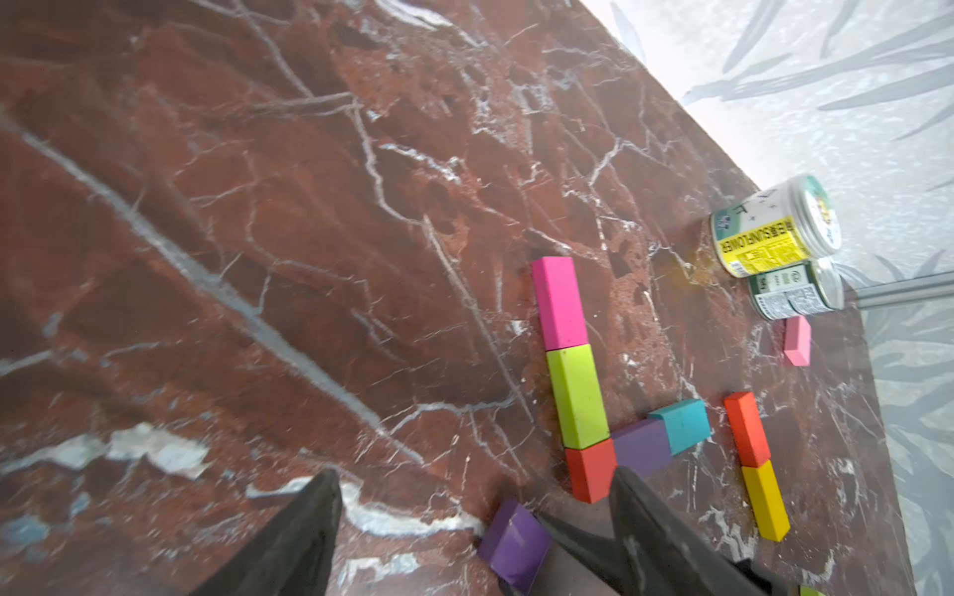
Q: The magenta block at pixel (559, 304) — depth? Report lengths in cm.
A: 22.8 centimeters
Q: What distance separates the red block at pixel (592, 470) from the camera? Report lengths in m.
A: 0.211 meters
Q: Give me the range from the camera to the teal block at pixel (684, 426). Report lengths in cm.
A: 26.7 centimeters
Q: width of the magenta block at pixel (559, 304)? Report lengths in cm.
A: 3.1 centimeters
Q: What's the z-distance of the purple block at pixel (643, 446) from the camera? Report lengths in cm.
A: 23.9 centimeters
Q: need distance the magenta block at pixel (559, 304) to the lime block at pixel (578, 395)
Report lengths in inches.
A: 2.3 inches
